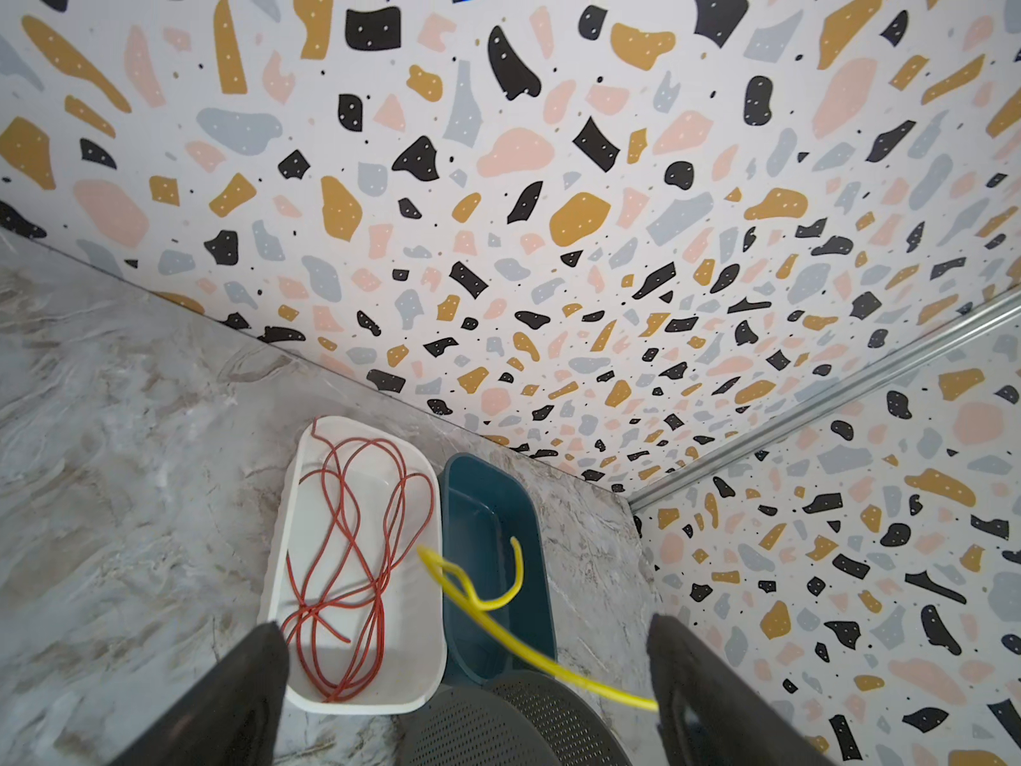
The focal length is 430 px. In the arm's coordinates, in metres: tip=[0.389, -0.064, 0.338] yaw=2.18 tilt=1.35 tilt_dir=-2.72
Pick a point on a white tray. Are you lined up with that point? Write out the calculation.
White tray: at (416, 650)
Going straight down, the gripper lands: below the image
Offset right in the image ≈ 0.177 m
Offset up in the image ≈ 0.114 m
Image right, in the arm's axes = (cos(yaw), sin(yaw)) = (cos(2.18), sin(2.18)) = (-0.572, 0.820)
Image up, in the arm's axes = (-sin(yaw), cos(yaw)) = (-0.820, -0.572)
Move = offset right · image right + offset up · image up = 0.177 · (-0.572, 0.820) + 0.114 · (-0.820, -0.572) = (-0.195, 0.080) m
Target = tip + move = (0.389, -0.064) + (-0.195, 0.080) = (0.194, 0.016) m
Distance to move = √((-0.195)² + 0.080²) = 0.211 m
Lined up (within 0.02 m)? 0.211 ≥ 0.02, so no
